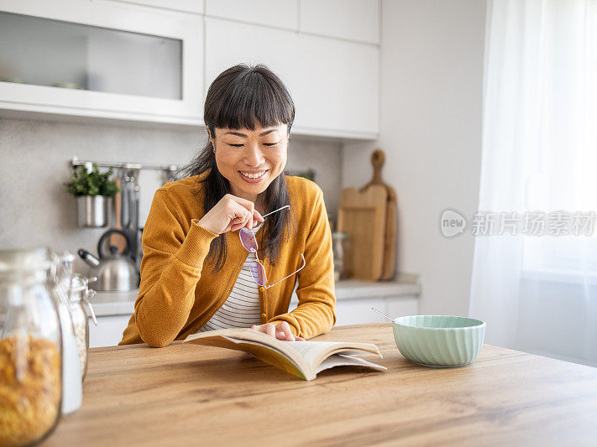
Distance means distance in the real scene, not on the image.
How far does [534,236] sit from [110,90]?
5.89ft

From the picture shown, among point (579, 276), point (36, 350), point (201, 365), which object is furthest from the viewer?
point (579, 276)

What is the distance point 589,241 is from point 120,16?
2.02 metres

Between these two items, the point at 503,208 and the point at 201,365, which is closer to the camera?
the point at 201,365

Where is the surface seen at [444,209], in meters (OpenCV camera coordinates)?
(0.68, -0.07, 2.72)

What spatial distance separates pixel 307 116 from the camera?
2880 mm

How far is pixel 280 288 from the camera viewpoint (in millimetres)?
1692

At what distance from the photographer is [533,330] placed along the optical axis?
2193 mm

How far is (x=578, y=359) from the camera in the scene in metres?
2.03

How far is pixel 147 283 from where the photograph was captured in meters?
1.47

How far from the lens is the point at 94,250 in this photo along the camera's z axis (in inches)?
108

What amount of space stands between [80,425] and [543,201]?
1.82 m

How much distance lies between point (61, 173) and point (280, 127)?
1569 mm

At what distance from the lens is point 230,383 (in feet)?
3.30

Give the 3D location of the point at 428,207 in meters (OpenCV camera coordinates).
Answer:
(0.63, -0.08, 2.81)

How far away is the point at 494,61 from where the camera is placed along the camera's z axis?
2.33 meters

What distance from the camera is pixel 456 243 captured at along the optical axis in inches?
104

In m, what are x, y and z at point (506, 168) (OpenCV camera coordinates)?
(0.81, -0.21, 2.27)

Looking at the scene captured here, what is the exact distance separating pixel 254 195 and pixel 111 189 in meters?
1.16

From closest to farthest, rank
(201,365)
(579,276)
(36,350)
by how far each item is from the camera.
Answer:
(36,350) → (201,365) → (579,276)

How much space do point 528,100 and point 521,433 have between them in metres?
1.68

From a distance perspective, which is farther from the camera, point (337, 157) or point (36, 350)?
point (337, 157)

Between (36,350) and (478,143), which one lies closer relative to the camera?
(36,350)
